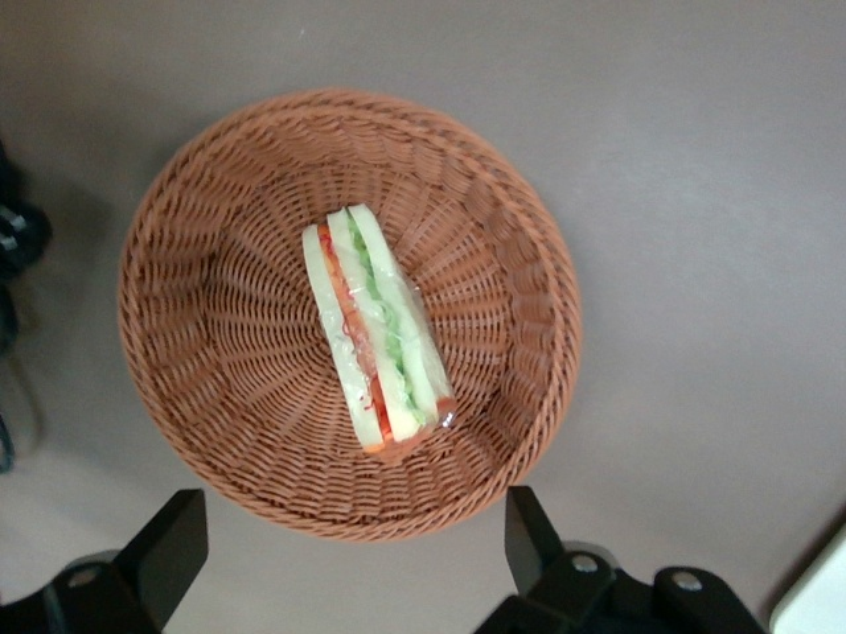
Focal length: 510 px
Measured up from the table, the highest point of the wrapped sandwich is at 13.2cm.
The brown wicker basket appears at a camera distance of 37.4cm.
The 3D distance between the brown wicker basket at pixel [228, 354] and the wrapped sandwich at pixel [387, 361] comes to 16.9cm.
